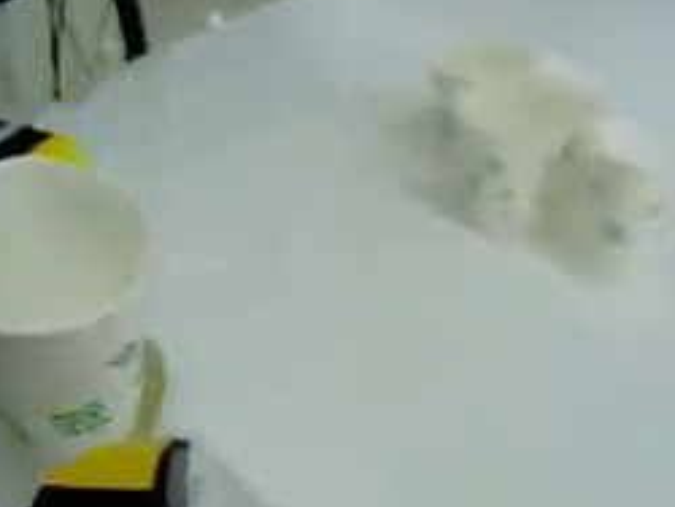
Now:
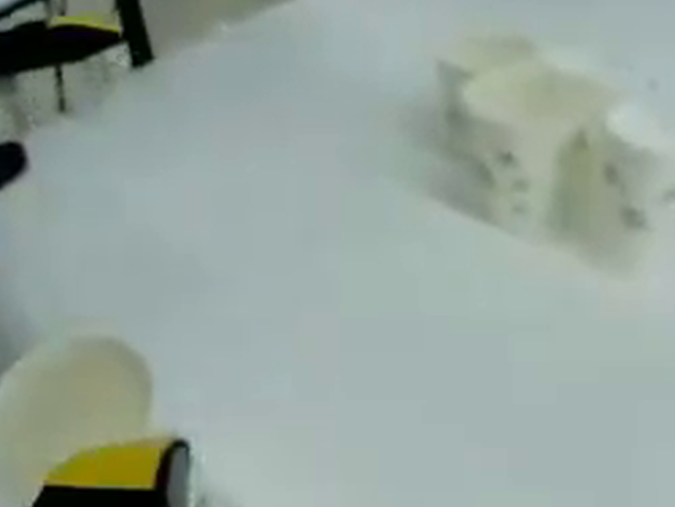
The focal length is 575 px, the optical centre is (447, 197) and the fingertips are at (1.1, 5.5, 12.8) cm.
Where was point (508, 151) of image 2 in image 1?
[498, 160]
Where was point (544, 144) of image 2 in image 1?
[532, 155]
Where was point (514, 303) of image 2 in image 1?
[498, 309]
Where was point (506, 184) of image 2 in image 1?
[494, 194]
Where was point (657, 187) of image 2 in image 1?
[641, 203]
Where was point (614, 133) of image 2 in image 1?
[601, 147]
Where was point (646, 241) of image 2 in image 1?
[629, 256]
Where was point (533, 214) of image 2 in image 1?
[519, 224]
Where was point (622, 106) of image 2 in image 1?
[610, 121]
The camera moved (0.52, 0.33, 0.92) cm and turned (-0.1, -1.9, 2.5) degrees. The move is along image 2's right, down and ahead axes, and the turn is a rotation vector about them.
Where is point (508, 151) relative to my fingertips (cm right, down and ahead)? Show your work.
In image 1: (498, 160)
Lens distortion: small
With the camera's turn undone = (498, 160) rotated by (0.1, 1.9, -2.5) degrees = (516, 156)
Disparity in x = 516 - 508 = 8 px, too small to triangulate
Depth ≈ 32.1 cm
Right of the camera = (x - centre x) × depth / focal length = (508 - 447) × 32.1 / 575 = 3.4 cm
Down from the camera = (y - centre y) × depth / focal length = (151 - 197) × 32.1 / 575 = -2.6 cm
From the fingertips = (right, down, depth) - fingertips = (3.4, -2.6, 32.1) - (1.1, 5.5, 12.8) = (2.3, -8.1, 19.3) cm
Between the fingers? no
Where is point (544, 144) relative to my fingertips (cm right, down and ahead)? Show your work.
In image 1: (532, 155)
Lens distortion: small
With the camera's turn undone = (532, 155) rotated by (0.1, 1.9, -2.5) degrees = (550, 150)
Disparity in x = 550 - 544 = 6 px, too small to triangulate
Depth ≈ 31.5 cm
Right of the camera = (x - centre x) × depth / focal length = (544 - 447) × 31.5 / 575 = 5.3 cm
Down from the camera = (y - centre y) × depth / focal length = (144 - 197) × 31.5 / 575 = -2.9 cm
From the fingertips = (right, down, depth) - fingertips = (5.3, -2.9, 31.5) - (1.1, 5.5, 12.8) = (4.2, -8.4, 18.7) cm
Between the fingers? no
